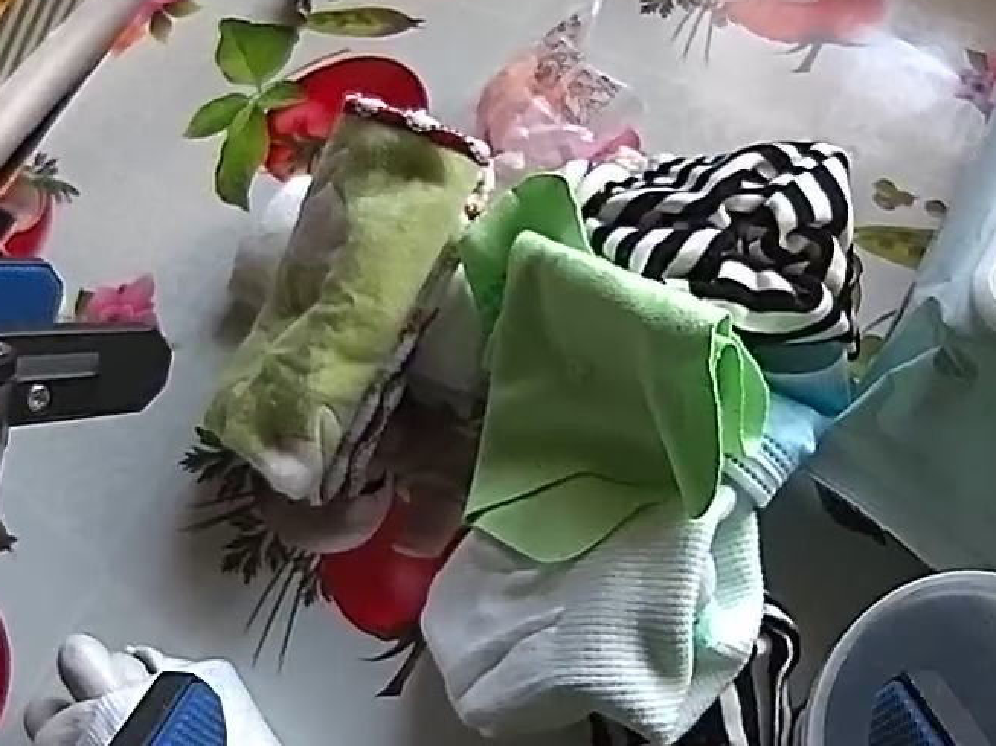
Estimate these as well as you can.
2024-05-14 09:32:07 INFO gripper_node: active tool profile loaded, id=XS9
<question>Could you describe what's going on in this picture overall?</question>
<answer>Several folded and bundled pieces of fabric, in greens, white and black-and-white stripes, are piled on a pale surface printed with vegetables and leaves. Parts of black and blue equipment show at the left and bottom edges, and a round translucent container sits at the lower right.</answer>
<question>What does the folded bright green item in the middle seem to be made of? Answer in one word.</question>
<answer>Fabric</answer>
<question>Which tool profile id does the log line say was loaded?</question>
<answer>XS9</answer>
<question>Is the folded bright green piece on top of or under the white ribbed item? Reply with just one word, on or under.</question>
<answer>On</answer>
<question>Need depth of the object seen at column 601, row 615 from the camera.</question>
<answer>20.1 centimetres</answer>
